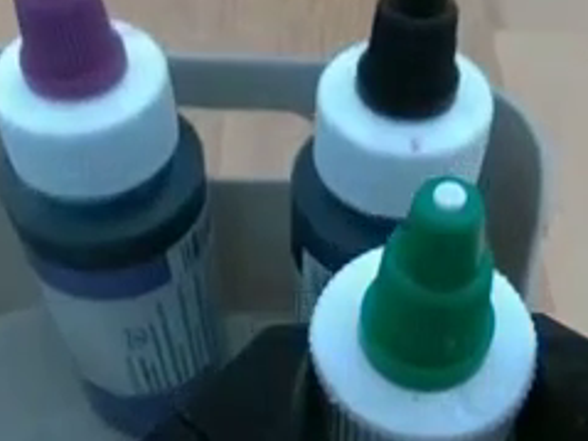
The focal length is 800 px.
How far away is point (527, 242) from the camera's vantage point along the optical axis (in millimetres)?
136

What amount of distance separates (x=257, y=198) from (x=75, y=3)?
73 millimetres

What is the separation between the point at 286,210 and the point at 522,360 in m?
0.095

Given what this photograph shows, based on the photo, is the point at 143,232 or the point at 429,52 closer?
the point at 429,52

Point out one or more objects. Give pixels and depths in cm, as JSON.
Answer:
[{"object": "green-tipped bottle", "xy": [419, 407], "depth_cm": 8.6}]

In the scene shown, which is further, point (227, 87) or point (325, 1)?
point (325, 1)

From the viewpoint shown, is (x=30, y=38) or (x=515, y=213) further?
(x=515, y=213)

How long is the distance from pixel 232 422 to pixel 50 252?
0.066 metres

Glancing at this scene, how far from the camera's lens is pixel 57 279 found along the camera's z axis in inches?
5.35

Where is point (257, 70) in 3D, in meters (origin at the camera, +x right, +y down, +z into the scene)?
(-0.007, -0.029, 0.153)

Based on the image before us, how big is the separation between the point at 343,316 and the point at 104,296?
59mm

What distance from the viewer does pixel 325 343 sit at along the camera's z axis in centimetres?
9.0

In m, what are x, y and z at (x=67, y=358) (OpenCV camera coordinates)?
(-0.056, 0.034, 0.201)

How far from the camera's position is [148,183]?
12.8cm

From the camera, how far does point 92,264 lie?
0.130 meters

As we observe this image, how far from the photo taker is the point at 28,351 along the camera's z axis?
0.664 feet

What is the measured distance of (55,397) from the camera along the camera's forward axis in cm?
19.5

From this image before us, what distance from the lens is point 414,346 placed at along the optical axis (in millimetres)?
83
